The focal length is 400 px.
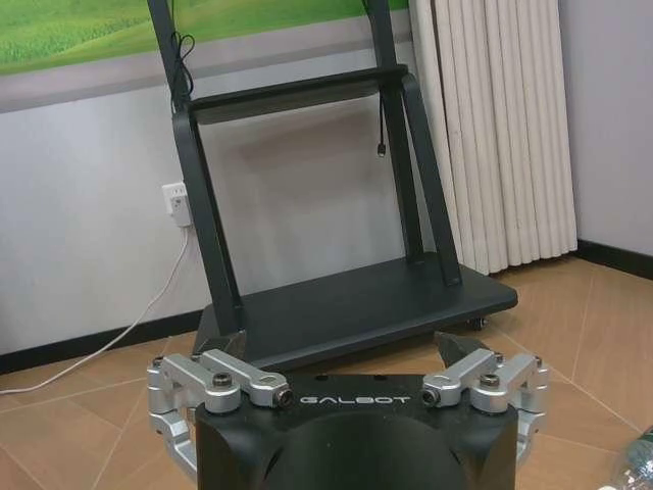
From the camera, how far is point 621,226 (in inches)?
40.48

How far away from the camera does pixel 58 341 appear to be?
116.0 centimetres

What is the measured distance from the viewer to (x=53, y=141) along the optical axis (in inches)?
41.35

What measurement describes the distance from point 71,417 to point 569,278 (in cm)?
125.6

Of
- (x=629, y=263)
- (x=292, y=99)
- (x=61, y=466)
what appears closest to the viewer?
(x=61, y=466)

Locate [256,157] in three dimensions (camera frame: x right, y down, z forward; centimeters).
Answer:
(-18.3, -25.5, 113.5)

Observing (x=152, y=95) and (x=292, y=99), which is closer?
(x=292, y=99)

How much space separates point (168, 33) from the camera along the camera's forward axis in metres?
0.910

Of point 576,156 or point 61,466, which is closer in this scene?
point 61,466

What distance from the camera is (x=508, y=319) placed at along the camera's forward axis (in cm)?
91.7

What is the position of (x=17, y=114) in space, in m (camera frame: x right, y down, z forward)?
(-0.783, -0.344, 1.026)

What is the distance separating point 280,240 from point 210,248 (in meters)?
0.354

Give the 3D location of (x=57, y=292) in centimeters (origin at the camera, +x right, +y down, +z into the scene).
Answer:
(-75.0, 12.7, 113.2)

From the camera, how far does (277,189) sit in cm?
116.1

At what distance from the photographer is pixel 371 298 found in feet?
3.171

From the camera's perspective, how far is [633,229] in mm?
998

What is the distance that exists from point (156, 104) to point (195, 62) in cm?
15.2

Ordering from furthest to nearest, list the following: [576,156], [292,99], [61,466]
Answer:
[576,156] > [292,99] > [61,466]

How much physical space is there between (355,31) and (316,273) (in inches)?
27.50

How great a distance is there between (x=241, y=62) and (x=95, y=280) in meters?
0.736

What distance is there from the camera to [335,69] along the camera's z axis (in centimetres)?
111.1

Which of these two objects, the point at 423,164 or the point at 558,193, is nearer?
the point at 423,164

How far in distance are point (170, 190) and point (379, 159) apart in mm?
603
